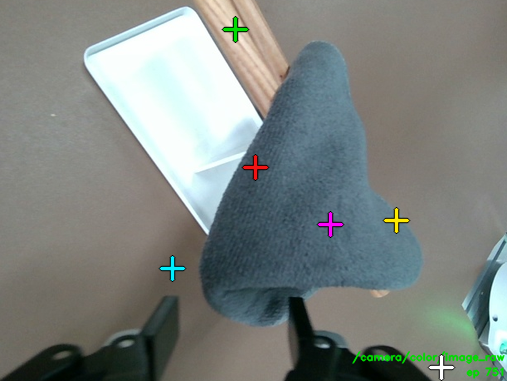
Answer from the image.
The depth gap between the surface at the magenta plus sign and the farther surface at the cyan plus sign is 11.2 centimeters.
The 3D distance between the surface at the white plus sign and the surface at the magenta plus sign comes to 42.7 centimeters.
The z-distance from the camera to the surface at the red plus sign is 14.4 centimeters.
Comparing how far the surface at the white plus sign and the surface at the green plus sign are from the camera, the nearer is the surface at the green plus sign.
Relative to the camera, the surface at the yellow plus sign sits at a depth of 18.3 centimeters.
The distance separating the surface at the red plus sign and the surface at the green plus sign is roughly 10.1 centimeters.
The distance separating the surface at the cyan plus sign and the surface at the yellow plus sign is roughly 17.2 centimeters.
